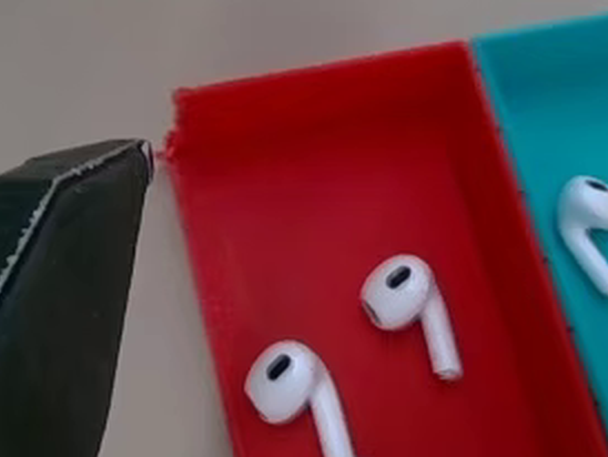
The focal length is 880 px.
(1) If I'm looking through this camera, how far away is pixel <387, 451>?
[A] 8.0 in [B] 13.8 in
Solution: A
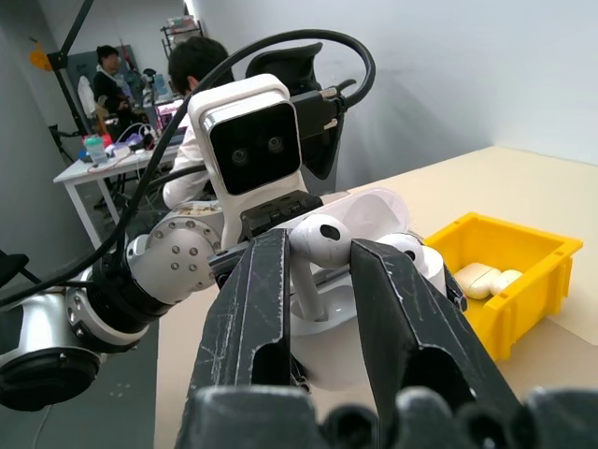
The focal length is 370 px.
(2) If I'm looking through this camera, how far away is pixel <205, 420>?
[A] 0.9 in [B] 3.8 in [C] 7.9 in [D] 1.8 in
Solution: D
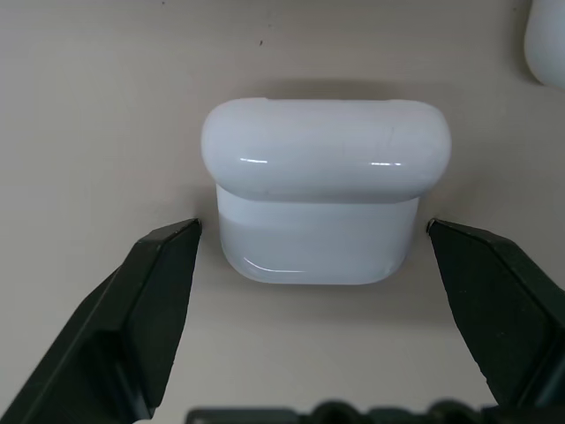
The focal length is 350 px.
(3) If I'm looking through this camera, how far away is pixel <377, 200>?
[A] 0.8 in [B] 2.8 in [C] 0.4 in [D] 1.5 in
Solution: B
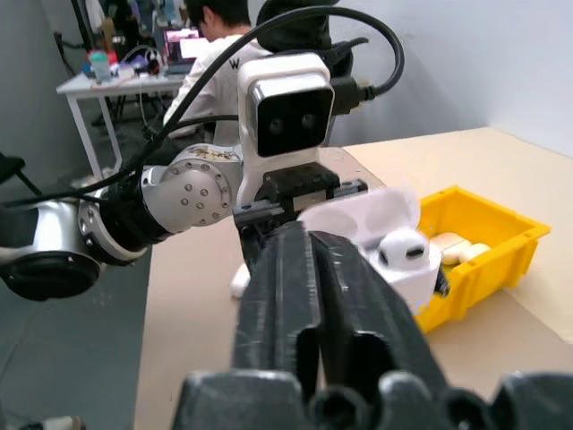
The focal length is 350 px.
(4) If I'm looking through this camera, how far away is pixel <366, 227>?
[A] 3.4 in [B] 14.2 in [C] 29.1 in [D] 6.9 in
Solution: D
